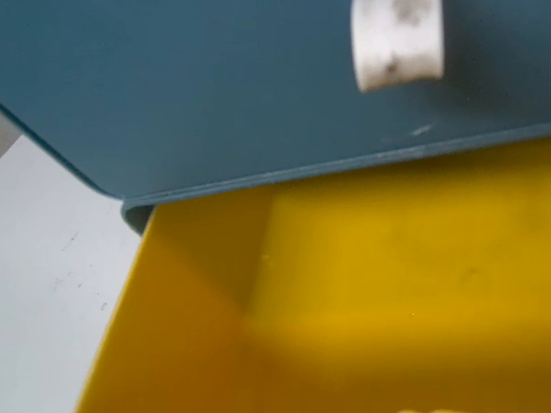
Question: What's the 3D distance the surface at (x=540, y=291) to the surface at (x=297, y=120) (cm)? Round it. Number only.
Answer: 9

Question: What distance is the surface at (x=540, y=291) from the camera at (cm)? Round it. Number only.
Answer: 13

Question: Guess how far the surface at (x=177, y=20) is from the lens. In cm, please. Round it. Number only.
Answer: 10

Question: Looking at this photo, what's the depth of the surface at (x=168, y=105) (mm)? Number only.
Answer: 113

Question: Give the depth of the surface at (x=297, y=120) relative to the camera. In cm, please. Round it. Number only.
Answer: 11

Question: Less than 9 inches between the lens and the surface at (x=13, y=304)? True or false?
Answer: false

